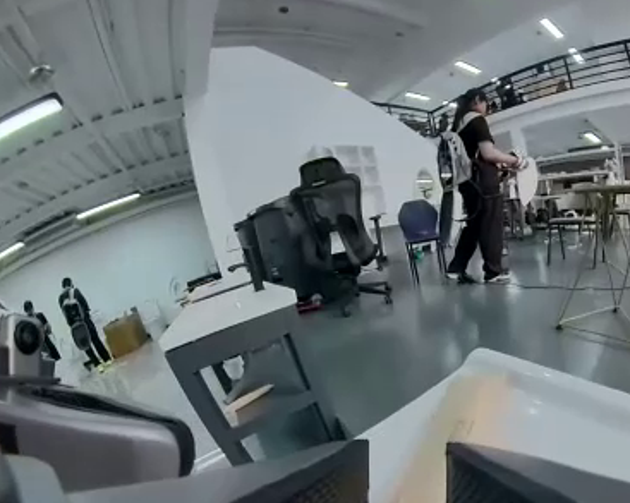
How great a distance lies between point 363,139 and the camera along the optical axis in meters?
4.073

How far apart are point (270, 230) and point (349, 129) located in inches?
94.01

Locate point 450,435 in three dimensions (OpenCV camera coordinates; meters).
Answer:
(0.079, 0.115, 0.120)

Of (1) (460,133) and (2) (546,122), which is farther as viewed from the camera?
(2) (546,122)

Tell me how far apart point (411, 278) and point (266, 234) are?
1.479m

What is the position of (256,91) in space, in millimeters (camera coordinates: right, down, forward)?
(-847, -2081, 3465)

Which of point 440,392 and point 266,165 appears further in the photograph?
point 266,165

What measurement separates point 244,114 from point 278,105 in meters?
0.509

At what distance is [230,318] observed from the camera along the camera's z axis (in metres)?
0.794

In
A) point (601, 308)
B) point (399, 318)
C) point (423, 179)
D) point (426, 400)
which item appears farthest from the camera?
point (423, 179)

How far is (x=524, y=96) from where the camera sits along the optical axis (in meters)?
4.314

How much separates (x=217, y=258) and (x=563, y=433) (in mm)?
2863

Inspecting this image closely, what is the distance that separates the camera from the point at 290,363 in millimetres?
1076

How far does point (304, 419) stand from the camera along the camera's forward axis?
101.2 centimetres

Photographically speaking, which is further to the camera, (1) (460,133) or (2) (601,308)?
(1) (460,133)

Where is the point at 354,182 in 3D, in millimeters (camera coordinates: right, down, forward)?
(253, -476, 1820)

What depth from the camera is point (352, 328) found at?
1.650m

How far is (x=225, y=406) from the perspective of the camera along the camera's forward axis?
2.771ft

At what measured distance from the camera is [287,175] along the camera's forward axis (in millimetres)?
3520

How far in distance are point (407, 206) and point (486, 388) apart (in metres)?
2.690

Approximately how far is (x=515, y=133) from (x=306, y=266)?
5315 mm

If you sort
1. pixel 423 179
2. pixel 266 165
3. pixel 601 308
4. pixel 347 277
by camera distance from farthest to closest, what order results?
pixel 423 179 → pixel 266 165 → pixel 347 277 → pixel 601 308

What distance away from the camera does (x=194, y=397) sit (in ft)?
2.192
